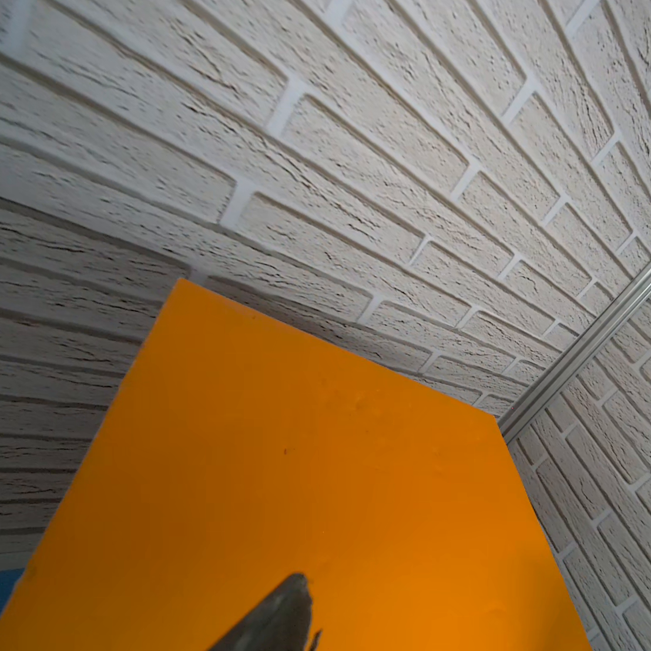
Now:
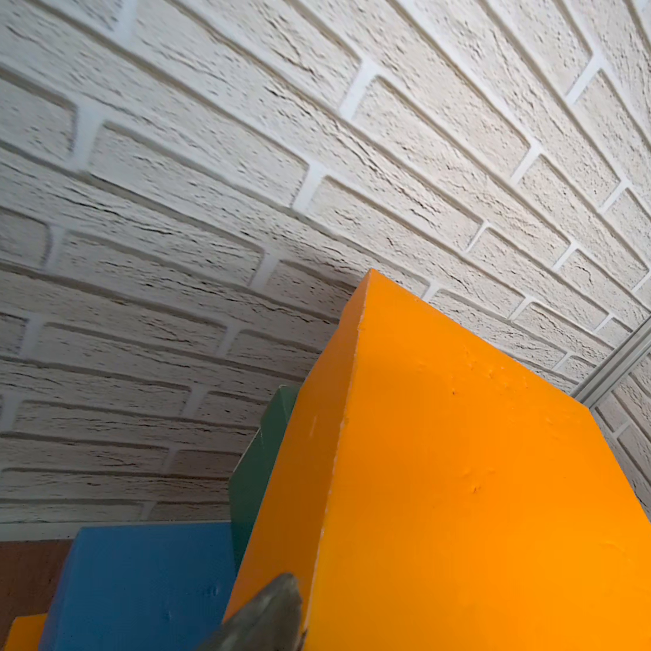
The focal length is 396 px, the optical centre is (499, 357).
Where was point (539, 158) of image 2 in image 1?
[478, 175]
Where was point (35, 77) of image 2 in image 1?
out of view
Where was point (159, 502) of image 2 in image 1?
hidden
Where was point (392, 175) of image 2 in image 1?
[326, 191]
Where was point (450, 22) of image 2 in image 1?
[381, 43]
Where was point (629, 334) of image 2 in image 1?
[576, 338]
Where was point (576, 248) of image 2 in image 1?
[520, 259]
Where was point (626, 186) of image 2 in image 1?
[565, 201]
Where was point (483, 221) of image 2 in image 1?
[424, 235]
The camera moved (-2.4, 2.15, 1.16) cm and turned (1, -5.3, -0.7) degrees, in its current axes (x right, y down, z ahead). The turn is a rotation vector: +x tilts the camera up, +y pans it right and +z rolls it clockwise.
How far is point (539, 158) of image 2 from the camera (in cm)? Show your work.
In image 1: (478, 175)
Lens distortion: small, but non-square pixels can throw off triangulation
Estimated depth ≈ 43.5 cm
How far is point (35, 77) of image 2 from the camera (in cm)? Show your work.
In image 1: out of view, so can't triangulate
Estimated depth ≈ 25.7 cm
